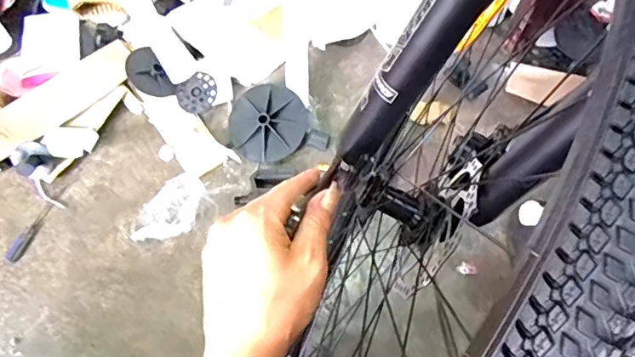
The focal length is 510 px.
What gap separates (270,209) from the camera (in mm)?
331

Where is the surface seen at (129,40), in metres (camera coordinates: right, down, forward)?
(-0.342, -0.252, 0.924)

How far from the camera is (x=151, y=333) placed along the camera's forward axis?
0.745 m

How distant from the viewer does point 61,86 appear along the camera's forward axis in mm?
893

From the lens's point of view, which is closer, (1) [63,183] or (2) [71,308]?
(2) [71,308]

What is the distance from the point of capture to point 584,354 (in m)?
0.163

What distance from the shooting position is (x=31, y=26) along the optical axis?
91.9cm

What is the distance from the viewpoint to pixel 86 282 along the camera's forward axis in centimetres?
77.4

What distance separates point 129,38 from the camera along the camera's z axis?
36.43 inches

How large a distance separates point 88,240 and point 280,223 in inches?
23.04

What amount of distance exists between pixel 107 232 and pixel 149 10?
1.318 feet

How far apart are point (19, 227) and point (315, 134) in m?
0.498

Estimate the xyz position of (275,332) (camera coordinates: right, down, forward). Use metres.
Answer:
(-0.025, 0.091, 0.299)

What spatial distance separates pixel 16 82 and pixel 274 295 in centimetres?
81.1

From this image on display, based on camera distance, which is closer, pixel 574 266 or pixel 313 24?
pixel 574 266

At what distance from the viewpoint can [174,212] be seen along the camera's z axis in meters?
0.795

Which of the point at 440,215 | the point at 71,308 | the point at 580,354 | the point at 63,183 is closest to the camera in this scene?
the point at 580,354

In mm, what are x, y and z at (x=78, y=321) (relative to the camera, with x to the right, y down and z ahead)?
(-353, 212, 750)

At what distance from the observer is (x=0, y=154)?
32.45 inches

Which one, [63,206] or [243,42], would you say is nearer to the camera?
[63,206]

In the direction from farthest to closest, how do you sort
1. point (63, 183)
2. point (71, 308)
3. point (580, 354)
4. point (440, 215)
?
point (63, 183)
point (71, 308)
point (440, 215)
point (580, 354)

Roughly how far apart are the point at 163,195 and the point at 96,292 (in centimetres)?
17.6

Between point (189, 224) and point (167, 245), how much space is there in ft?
0.155
